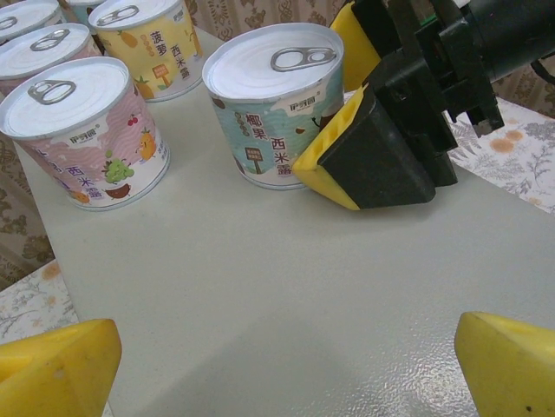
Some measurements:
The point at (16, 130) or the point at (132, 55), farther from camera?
point at (132, 55)
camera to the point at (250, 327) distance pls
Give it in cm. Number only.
15.2
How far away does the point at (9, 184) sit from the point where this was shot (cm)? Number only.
55.1
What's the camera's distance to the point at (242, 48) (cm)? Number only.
18.8
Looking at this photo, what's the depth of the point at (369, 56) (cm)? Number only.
22.3
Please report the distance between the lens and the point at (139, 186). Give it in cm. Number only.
21.2
